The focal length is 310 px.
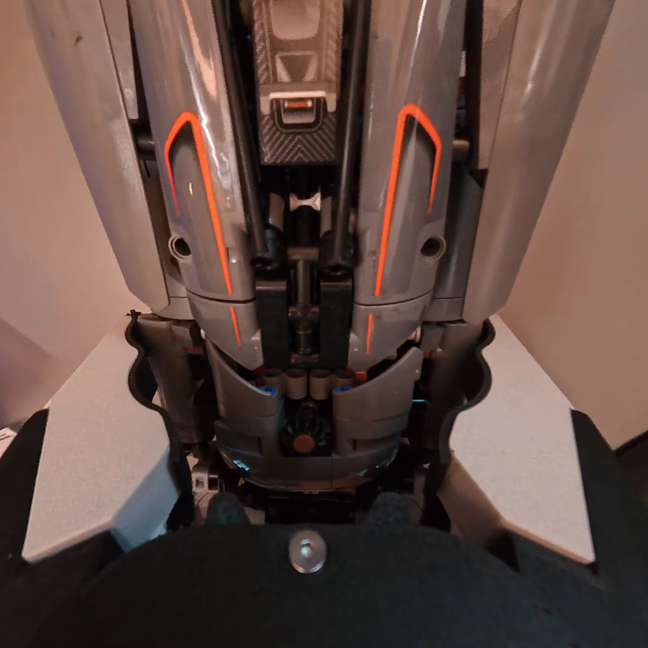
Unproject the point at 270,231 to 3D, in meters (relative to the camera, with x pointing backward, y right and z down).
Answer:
(-0.071, -0.012, -0.021)

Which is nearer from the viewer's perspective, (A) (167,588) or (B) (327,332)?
(A) (167,588)

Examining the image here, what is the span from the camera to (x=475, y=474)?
6.4 centimetres

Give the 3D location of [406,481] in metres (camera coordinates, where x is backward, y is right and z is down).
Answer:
(-0.133, 0.035, 0.067)

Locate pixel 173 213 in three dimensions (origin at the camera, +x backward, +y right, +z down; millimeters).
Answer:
(-74, -36, -26)

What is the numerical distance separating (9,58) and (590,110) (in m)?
0.230

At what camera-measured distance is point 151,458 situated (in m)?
0.064

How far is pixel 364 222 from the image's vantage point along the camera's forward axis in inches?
2.80

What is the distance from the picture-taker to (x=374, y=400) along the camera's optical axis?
93 millimetres

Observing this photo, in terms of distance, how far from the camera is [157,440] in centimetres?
6.9

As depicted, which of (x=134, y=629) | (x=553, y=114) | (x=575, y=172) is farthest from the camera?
(x=575, y=172)

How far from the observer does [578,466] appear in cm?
6.7

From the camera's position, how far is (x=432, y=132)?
64 millimetres

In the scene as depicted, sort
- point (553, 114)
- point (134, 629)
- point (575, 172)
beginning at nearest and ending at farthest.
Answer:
point (134, 629)
point (553, 114)
point (575, 172)

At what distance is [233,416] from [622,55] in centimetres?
19.3

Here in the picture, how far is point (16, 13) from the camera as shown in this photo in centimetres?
11.7

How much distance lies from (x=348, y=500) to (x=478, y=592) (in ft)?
0.334

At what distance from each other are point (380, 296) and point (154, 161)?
0.208ft

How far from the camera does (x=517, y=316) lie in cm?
16.1

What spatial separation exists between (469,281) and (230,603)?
0.271ft

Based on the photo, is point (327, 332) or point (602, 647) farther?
point (327, 332)

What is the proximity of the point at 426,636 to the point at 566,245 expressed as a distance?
6.47 inches

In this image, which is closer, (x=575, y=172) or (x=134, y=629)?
(x=134, y=629)
